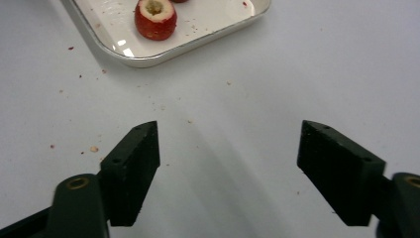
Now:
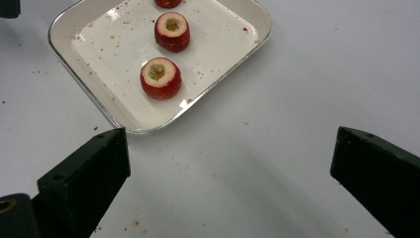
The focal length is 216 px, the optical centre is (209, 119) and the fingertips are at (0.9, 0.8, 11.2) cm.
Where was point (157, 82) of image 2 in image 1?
[152, 16]
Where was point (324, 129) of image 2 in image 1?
[296, 106]
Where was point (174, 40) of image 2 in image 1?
out of view
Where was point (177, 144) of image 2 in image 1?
[157, 84]
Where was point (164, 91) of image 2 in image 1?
[157, 29]
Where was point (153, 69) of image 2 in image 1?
[150, 5]
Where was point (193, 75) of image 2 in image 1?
[187, 28]
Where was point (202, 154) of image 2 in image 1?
[180, 100]
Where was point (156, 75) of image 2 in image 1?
[151, 12]
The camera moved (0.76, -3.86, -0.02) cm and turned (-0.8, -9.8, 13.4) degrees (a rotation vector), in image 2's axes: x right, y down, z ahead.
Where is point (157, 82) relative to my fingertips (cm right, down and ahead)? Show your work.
Match in image 1: (152, 16)
Lens distortion: small
With the camera's turn undone = (152, 16) rotated by (0.8, 9.8, -13.4) degrees = (168, 28)
Shift in y = 28 - 82 = -54 px
Pixels from centre = 28 - 119 = -91 px
Depth = (focal length * move down - pixels from centre * move ahead) / shift = (216 * (-3.86) - (-91) * (-0.02)) / (-54) = (-833.76 - 1.82) / (-54) = -835.58 / (-54) = 15.5 cm
Right of the camera = (x - centre x) * depth / focal length = (157 - 209) * 15.5 / 216 = -3.7 cm
Down from the camera = (y - centre y) * depth / focal length = (82 - 119) * 15.5 / 216 = -2.7 cm
Offset = (right, down, depth) - fingertips = (-3.7, -2.7, 15.5) - (0.9, 0.8, 11.2) = (-4.6, -3.5, 4.3) cm
Between the fingers? no
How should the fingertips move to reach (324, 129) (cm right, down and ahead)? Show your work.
Match in image 1: (296, 106)
Lens distortion: small
With the camera's turn undone = (296, 106) rotated by (0.8, 9.8, -13.4) degrees = (336, 76)
Shift in y = 76 - 129 = -53 px
Pixels from centre = 76 - 119 = -43 px
Depth = (focal length * move down - pixels from centre * move ahead) / shift = (216 * (-3.86) - (-43) * (-0.02)) / (-53) = (-833.76 - 0.86) / (-53) = -834.62 / (-53) = 15.7 cm
Right of the camera = (x - centre x) * depth / focal length = (324 - 209) * 15.7 / 216 = 8.4 cm
Down from the camera = (y - centre y) * depth / focal length = (129 - 119) * 15.7 / 216 = 0.7 cm
Offset = (right, down, depth) - fingertips = (8.4, 0.7, 15.7) - (0.9, 0.8, 11.2) = (7.5, -0.1, 4.5) cm
Between the fingers? no
